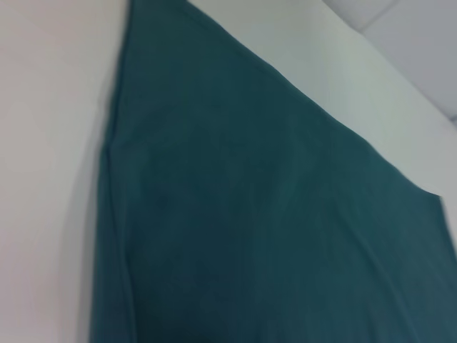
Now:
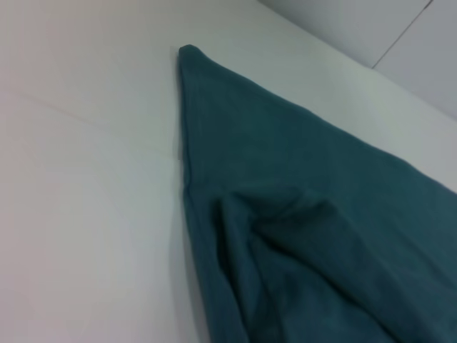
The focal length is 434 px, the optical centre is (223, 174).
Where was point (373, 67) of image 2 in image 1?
[360, 31]
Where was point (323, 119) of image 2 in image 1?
[290, 83]
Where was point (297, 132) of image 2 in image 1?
[257, 94]
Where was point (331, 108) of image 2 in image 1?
[303, 72]
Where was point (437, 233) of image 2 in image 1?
[381, 223]
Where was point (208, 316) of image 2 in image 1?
[93, 306]
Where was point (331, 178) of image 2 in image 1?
[283, 151]
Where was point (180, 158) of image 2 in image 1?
[106, 107]
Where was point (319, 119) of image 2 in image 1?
[286, 82]
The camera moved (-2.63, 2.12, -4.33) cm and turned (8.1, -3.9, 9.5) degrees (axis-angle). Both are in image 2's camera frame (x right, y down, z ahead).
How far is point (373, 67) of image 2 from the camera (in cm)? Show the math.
In image 1: (360, 31)
Lens distortion: small
With the camera's turn undone = (360, 31) rotated by (-8.1, 3.9, -9.5) degrees = (367, 71)
Disparity in x = 367 - 373 = -6 px, too small to triangulate
Estimated depth ≈ 91.3 cm
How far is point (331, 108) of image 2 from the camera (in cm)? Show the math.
In image 1: (303, 72)
Lens distortion: small
With the camera's turn undone = (303, 72) rotated by (-8.1, 3.9, -9.5) degrees = (319, 120)
Disparity in x = 319 - 331 = -12 px
Pixels from centre = 319 - 223 = 96 px
Depth = (focal length × move right - pixels from centre × move ahead) / disparity = (434 × (-2.63) - 96 × (-4.33)) / (-12) = (-1141.42 - (-415.68)) / (-12) = -725.74 / (-12) = 60.5 cm
